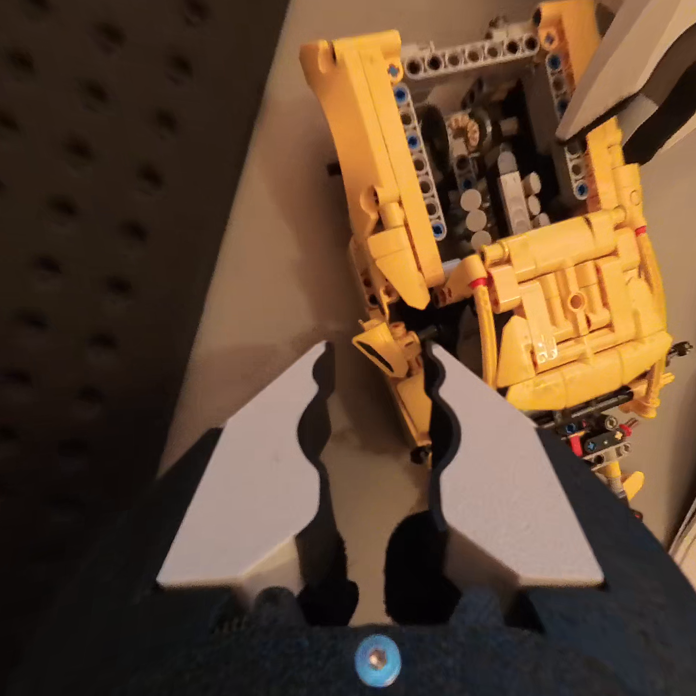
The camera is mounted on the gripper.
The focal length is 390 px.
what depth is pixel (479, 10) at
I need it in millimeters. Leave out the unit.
198
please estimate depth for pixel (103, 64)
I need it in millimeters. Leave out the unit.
162
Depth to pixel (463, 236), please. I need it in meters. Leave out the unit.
0.162
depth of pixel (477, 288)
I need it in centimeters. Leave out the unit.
12.9
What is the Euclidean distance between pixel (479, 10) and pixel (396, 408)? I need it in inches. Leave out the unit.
7.6
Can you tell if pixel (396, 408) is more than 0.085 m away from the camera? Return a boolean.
true
